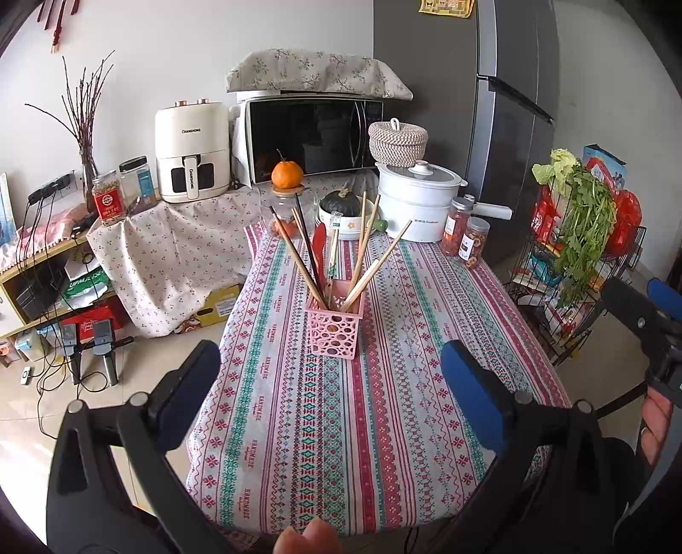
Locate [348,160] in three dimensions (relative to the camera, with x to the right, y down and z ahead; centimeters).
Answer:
(6.5, -36.0, 82.3)

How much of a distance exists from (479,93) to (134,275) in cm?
120.2

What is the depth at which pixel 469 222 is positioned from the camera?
544mm

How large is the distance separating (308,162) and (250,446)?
2.428ft

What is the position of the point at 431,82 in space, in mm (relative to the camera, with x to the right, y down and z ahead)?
(367, -670, 714)

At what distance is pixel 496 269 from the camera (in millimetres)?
1079

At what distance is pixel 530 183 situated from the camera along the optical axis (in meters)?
0.934

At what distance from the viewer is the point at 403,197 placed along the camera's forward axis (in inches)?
24.08

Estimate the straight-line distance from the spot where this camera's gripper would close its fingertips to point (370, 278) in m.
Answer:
0.241

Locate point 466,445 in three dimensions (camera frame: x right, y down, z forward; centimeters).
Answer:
(18.0, 23.2, 25.0)

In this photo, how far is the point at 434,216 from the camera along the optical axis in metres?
0.615

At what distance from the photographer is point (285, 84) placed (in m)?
0.557

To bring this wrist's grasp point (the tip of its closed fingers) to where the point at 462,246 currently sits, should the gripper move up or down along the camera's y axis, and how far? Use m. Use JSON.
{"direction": "up", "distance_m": 0.087}

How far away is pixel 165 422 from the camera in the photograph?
5.8 centimetres

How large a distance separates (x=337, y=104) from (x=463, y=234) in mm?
525

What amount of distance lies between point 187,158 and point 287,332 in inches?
20.48

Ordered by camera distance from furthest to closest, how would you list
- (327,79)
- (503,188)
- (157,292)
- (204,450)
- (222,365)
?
(503,188), (157,292), (327,79), (222,365), (204,450)

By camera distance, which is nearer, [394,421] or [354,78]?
[394,421]

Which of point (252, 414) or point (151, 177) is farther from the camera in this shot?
point (151, 177)

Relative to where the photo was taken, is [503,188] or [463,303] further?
[503,188]

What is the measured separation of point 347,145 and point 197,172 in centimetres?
47.2

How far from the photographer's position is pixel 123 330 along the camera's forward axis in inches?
29.66

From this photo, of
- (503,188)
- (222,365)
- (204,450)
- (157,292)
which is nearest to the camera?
(204,450)

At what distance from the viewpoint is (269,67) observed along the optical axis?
1.681 feet

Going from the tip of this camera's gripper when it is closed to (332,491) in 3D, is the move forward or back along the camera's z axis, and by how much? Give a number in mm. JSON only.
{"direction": "forward", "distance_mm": 88}

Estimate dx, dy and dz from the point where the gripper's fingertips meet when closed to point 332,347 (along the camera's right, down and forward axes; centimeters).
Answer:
(0.5, 8.5, 25.3)

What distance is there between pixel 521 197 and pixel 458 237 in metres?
0.709
